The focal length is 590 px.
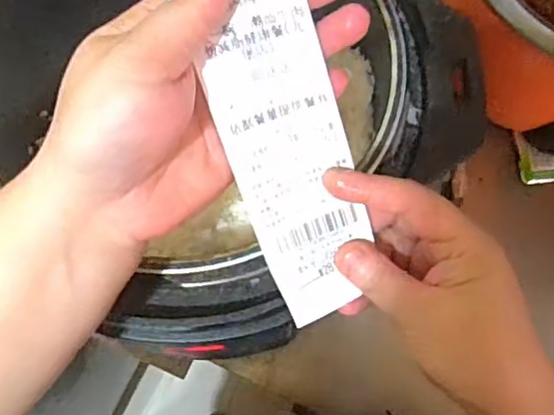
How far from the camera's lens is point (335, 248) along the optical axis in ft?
0.957

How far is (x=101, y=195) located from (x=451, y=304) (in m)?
0.160

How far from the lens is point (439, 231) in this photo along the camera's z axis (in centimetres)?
27.2

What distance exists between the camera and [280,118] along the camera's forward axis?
26.9cm

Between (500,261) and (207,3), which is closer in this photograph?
(207,3)

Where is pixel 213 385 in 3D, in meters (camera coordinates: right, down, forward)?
(-0.148, 0.426, 1.424)

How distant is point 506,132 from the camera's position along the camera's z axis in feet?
2.367

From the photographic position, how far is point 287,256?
0.936ft

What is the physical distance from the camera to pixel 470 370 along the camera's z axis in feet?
0.868

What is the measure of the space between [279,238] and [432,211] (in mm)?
73

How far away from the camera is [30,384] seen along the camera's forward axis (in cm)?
27.6

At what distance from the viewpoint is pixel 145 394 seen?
1.392 m

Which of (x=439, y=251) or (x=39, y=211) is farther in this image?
(x=439, y=251)

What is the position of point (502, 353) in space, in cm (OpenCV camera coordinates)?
(10.4, 6.7, 26.4)

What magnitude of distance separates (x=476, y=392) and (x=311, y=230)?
0.106m

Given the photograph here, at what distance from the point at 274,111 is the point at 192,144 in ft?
0.129

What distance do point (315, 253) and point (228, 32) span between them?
111mm

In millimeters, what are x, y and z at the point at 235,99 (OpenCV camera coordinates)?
(-18, -47, 261)

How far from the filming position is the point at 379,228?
12.24 inches

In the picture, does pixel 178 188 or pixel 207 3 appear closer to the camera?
pixel 207 3

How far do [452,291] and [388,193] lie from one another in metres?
0.054
